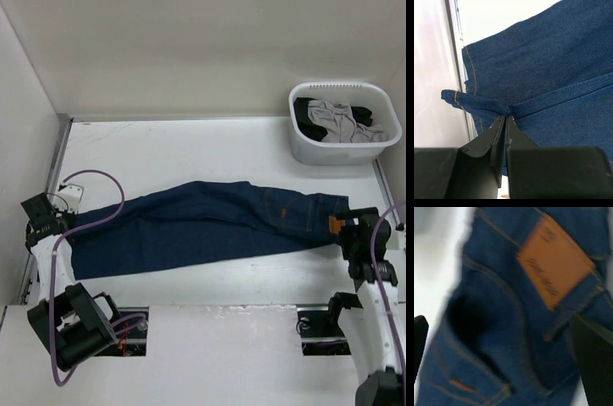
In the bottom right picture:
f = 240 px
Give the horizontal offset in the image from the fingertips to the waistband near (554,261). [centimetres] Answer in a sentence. The sideways correction needed to align the end effector with the waistband near (554,261) is 4.8 cm right.
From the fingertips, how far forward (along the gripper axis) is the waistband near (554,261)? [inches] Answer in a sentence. Along the tool axis, the waistband near (554,261) sits beyond the tool tip by 2.8 in.
